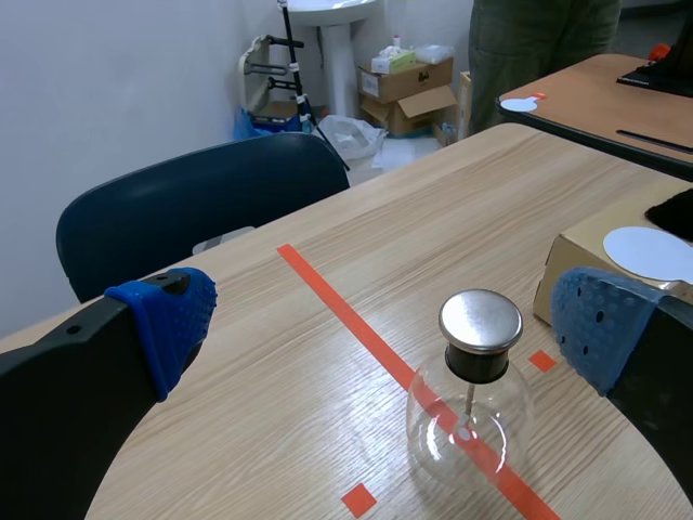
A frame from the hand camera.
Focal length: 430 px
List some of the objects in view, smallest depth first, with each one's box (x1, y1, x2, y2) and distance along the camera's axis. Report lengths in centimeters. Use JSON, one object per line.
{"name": "glass jar with lid", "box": [407, 289, 534, 492], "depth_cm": 29.1}
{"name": "white paper disc", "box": [604, 226, 693, 283], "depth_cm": 35.6}
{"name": "cardboard box", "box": [534, 176, 693, 324], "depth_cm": 37.3}
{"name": "brown table", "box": [89, 125, 693, 520], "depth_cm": 39.1}
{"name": "dark blue chair", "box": [56, 133, 349, 302], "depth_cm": 59.8}
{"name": "brown table", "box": [498, 54, 693, 181], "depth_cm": 82.5}
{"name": "cardboard box", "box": [457, 72, 472, 140], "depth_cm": 192.4}
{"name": "black tripod", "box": [271, 0, 350, 171], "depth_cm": 195.2}
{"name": "white pedestal sink", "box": [288, 0, 380, 117], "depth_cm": 202.9}
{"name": "clear plastic bag", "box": [318, 115, 387, 160], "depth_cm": 205.1}
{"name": "tissue box", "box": [371, 51, 417, 74], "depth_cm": 211.0}
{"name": "cardboard box", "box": [358, 58, 454, 104], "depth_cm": 211.8}
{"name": "cardboard box", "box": [362, 86, 456, 136], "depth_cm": 213.7}
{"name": "clear plastic bag", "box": [415, 44, 456, 65], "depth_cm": 216.3}
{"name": "cardboard box", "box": [432, 122, 457, 147], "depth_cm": 226.3}

